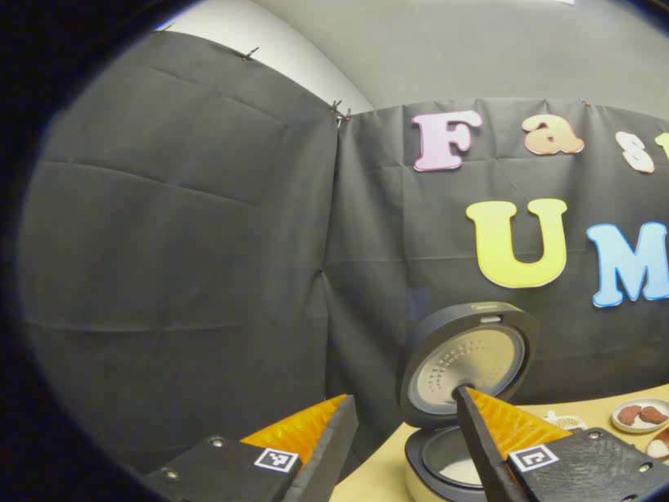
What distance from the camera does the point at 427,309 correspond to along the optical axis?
81.6cm

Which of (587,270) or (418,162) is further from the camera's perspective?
(418,162)

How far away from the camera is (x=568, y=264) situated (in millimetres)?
591

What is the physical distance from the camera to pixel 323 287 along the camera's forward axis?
3.294 feet

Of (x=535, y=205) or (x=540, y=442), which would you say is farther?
(x=535, y=205)

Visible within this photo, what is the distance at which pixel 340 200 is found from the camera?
3.601 feet

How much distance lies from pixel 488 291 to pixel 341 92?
8.736 ft

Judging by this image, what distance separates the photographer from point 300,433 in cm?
10.1

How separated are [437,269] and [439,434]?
0.62m

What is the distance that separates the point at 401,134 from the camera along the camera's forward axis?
3.506 ft

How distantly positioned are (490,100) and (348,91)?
2.06 metres

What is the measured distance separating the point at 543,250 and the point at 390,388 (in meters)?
0.79

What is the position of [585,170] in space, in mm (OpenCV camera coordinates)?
(892, -377, 594)

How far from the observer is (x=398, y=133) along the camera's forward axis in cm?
108.3

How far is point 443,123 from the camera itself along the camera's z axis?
3.209ft

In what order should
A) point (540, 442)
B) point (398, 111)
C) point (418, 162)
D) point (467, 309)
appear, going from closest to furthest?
point (540, 442)
point (467, 309)
point (418, 162)
point (398, 111)

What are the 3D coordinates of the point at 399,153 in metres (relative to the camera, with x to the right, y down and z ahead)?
(0.258, -0.487, 1.046)

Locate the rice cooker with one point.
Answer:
(446,490)
